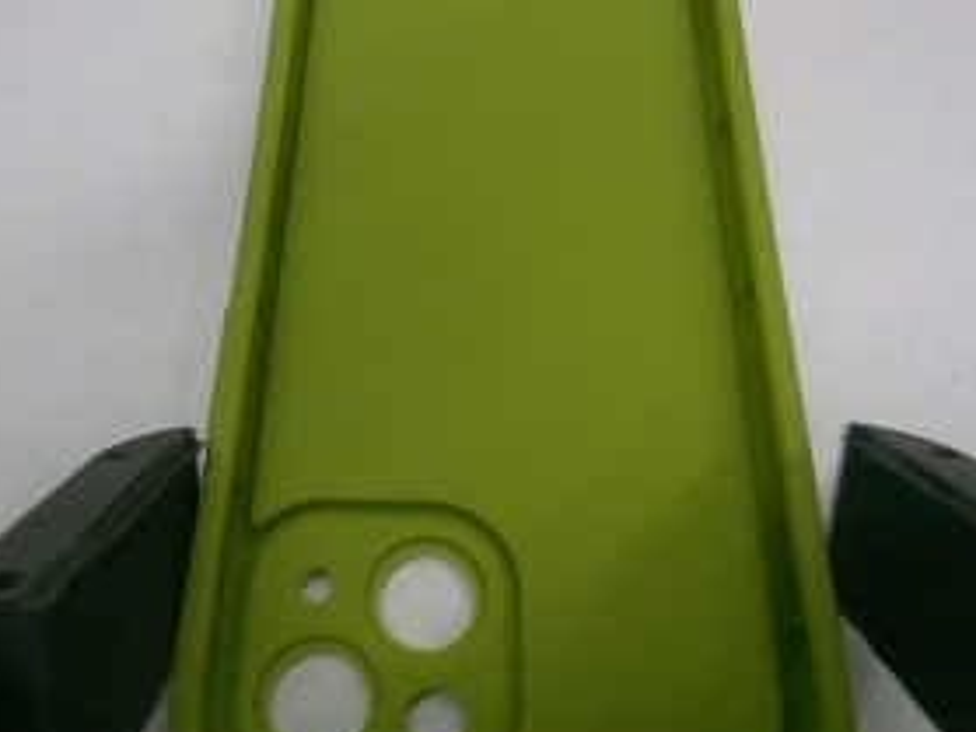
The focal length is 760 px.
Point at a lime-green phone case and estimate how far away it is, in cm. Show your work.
Location: (508, 397)
Endpoints: (211, 418), (799, 418)
Apparent span = 799 - 211 = 588 px
True span ≈ 7.2 cm
Depth = focal length × true span / apparent span = 760 × 7.2 / 588 = 9.3 cm
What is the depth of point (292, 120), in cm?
11.8
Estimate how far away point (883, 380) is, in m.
0.113
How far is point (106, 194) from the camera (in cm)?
12.5
